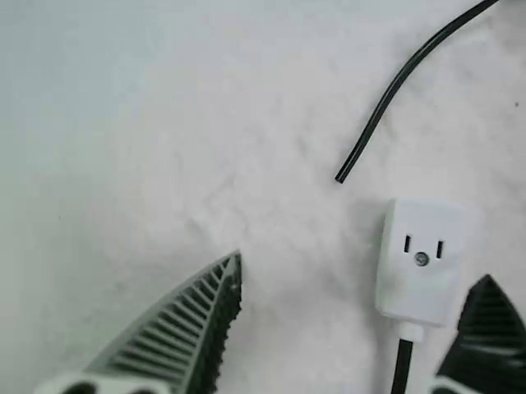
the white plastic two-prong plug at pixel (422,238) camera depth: 13.9 centimeters
